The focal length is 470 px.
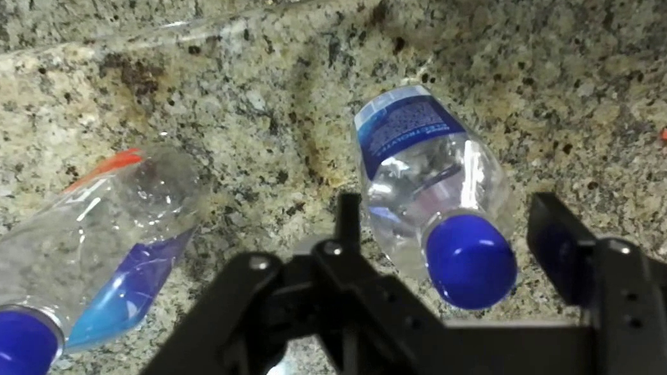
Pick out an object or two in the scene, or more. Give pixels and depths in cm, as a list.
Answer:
- bottle (413, 163): 19.1 cm

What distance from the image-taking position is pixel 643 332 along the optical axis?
0.082 m

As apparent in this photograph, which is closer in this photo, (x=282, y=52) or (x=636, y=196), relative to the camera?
(x=282, y=52)

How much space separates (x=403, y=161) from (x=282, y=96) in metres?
0.144

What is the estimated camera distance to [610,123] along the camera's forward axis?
326mm

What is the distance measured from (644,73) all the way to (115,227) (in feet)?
1.137

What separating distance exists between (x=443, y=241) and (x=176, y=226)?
193 mm

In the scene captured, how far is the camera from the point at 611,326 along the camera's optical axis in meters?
0.084

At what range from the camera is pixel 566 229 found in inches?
5.36

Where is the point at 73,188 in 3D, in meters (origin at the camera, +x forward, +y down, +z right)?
(0.247, 0.000, -0.131)

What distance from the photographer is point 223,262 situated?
0.363 m

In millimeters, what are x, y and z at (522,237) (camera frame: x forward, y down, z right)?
(340, 38, 140)

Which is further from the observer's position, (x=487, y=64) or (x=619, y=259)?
(x=487, y=64)

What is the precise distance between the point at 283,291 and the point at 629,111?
31.8 cm

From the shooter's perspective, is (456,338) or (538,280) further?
(538,280)

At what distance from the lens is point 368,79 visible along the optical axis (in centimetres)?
31.0

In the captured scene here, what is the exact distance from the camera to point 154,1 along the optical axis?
0.395 meters

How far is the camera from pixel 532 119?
324mm
